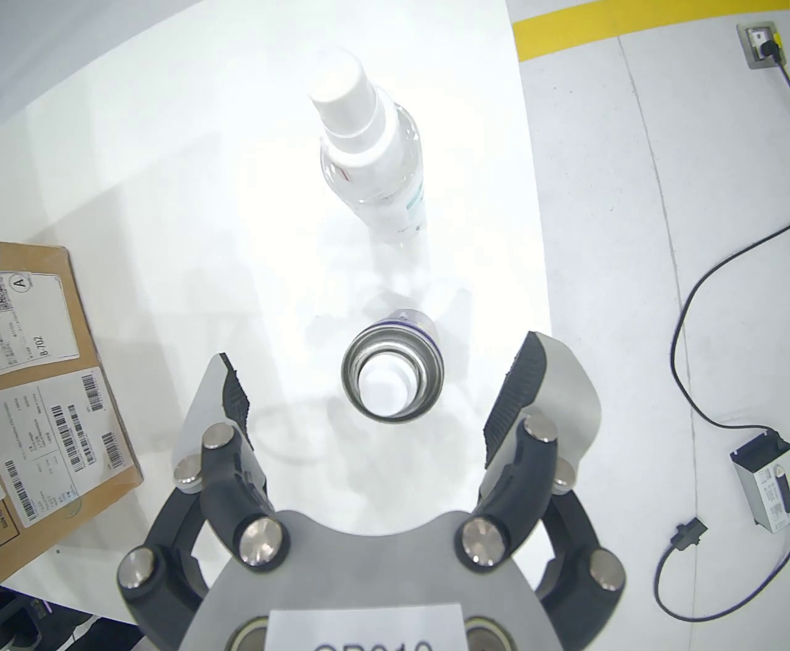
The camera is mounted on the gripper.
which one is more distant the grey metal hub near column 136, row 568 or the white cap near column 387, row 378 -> Looks like the white cap.
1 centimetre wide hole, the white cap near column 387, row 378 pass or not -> no
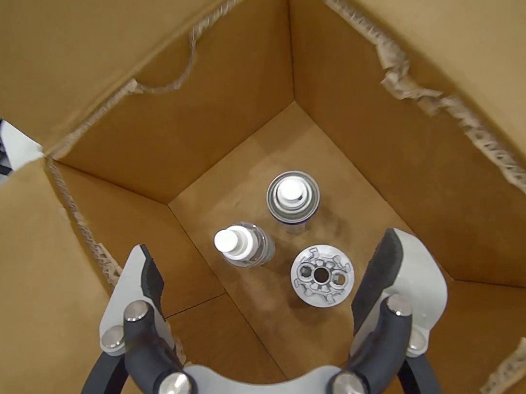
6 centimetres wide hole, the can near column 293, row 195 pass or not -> yes
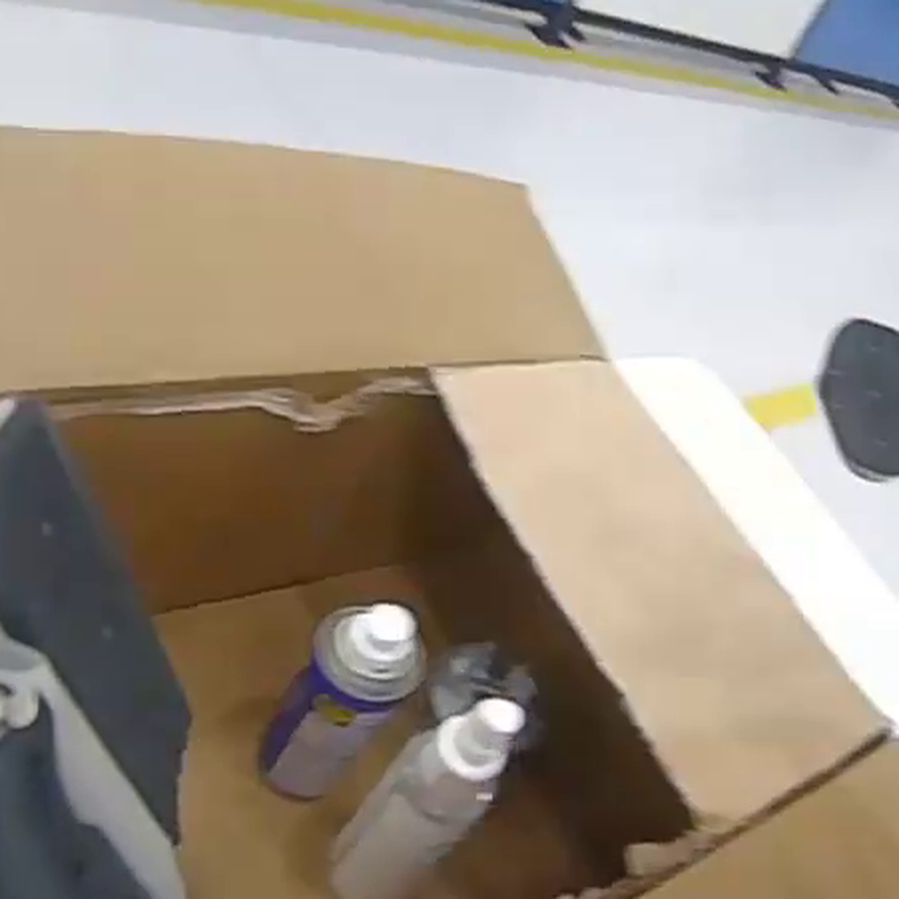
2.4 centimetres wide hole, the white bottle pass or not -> no
